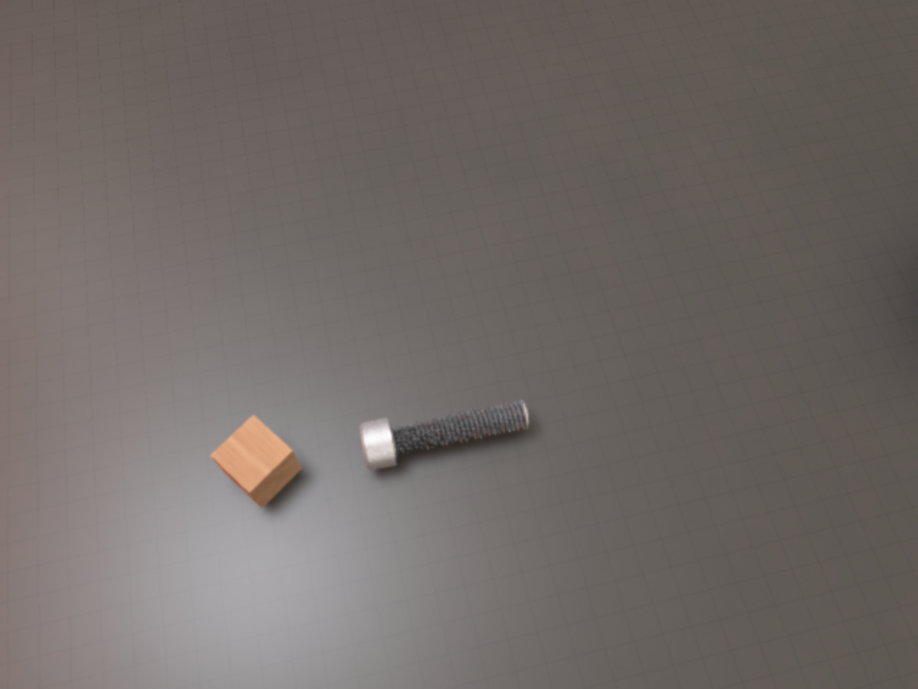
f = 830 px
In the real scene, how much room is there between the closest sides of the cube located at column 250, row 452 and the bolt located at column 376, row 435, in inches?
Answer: 1.0 inches
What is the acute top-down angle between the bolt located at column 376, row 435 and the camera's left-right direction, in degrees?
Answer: 12°
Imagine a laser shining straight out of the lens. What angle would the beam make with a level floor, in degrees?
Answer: 64°
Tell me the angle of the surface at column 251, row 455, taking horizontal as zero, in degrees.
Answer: 0°
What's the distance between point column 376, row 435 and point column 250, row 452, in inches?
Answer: 1.8 inches
